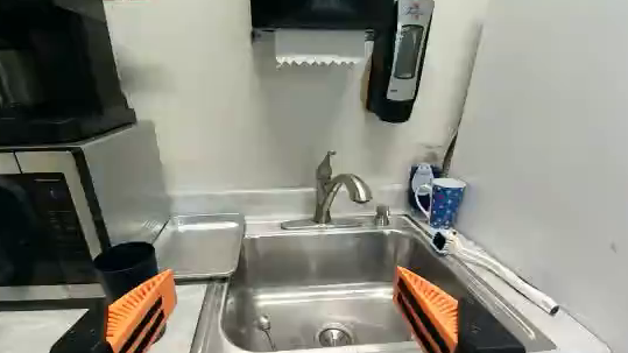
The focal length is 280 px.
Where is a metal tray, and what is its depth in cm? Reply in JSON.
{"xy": [197, 245], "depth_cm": 77.3}
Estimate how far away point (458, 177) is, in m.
0.863
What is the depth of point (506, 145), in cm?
67.7
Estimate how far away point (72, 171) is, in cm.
44.1
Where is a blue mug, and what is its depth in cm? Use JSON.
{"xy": [446, 190], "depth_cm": 79.7}
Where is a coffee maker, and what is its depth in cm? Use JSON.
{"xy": [6, 55], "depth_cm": 48.7}
